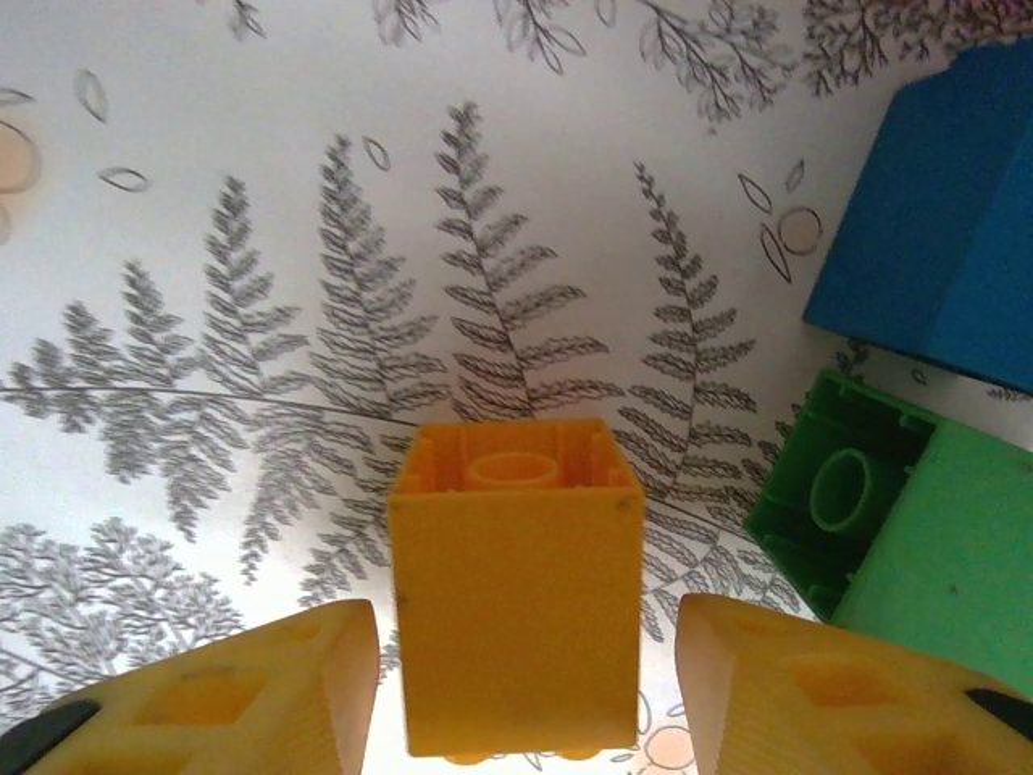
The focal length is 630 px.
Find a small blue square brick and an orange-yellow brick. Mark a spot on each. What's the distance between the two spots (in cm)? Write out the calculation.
Small blue square brick: at (927, 275), depth ≈ 7.8 cm
Orange-yellow brick: at (514, 515), depth ≈ 7.6 cm
Gap in the image plane ≈ 5.9 cm
Depth gap = 7.8 - 7.6 = 0.2 cm
Straight-line distance = sqrt(gap in the image plane^2 + depth gap^2) = sqrt(5.9^2 + 0.2^2) = 5.9 cm
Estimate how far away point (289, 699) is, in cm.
6.3
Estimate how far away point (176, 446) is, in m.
0.106
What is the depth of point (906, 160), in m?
0.089
